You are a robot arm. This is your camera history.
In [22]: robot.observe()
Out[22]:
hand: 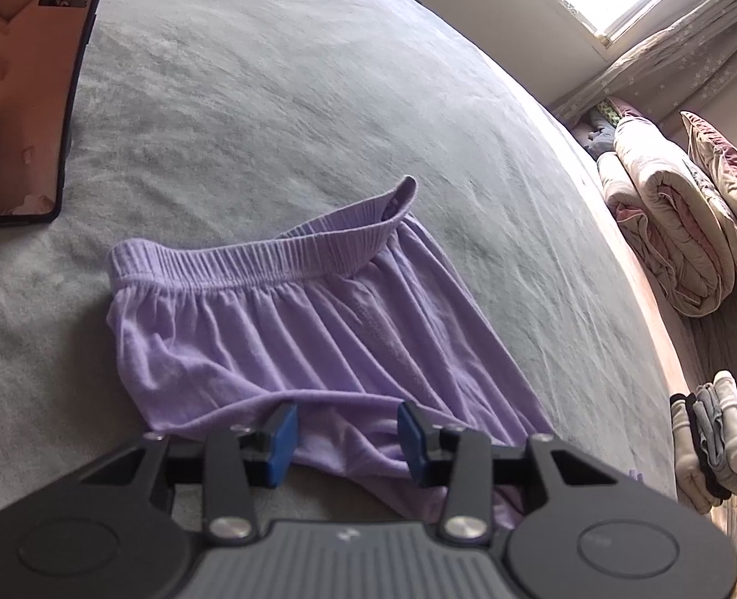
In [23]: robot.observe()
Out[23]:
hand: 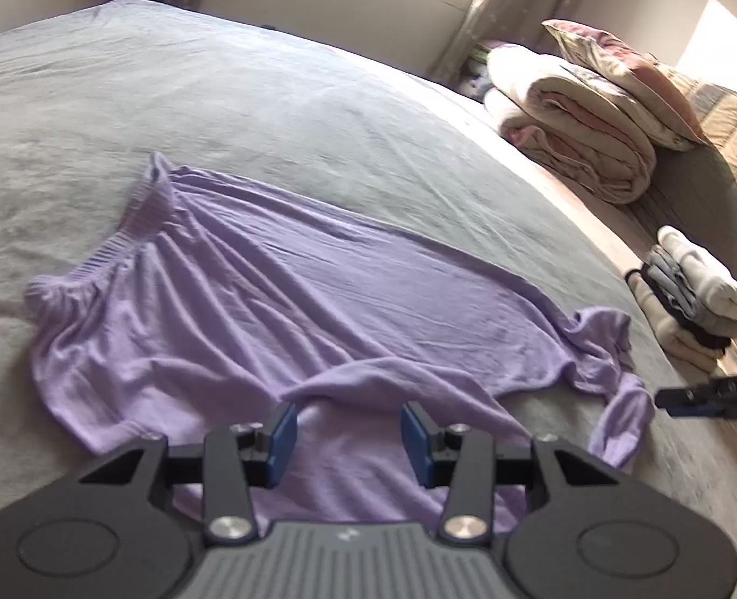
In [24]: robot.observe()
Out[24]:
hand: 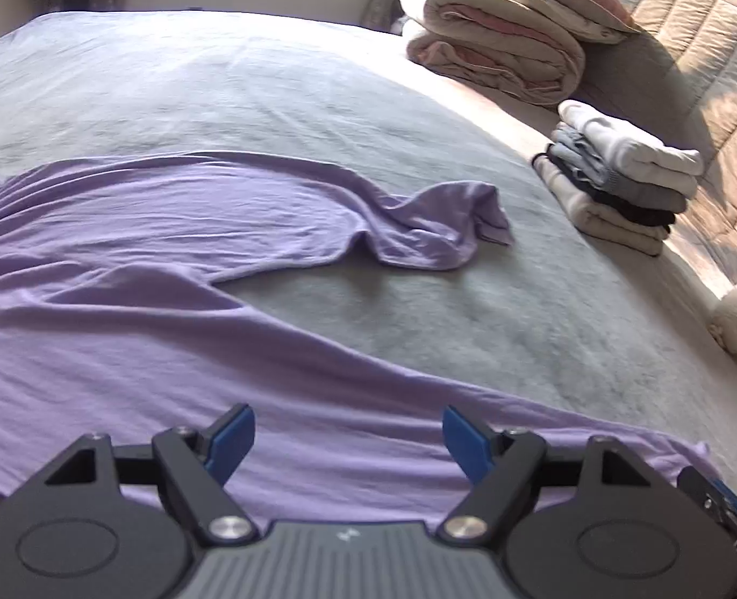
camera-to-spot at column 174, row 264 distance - 22.9 cm.
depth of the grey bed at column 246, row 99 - 49.0 cm.
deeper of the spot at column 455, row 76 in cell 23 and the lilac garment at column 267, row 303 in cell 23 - The spot at column 455, row 76 in cell 23.
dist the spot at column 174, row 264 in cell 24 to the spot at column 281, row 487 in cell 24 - 14.8 cm.
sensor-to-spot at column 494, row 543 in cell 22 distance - 5.6 cm.
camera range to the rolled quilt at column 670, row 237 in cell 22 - 89.1 cm.
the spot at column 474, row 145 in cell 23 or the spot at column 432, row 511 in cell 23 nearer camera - The spot at column 432, row 511 in cell 23.
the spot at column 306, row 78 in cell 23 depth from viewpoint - 74.6 cm.
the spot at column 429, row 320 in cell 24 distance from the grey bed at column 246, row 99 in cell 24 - 41.8 cm.
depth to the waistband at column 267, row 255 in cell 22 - 19.7 cm.
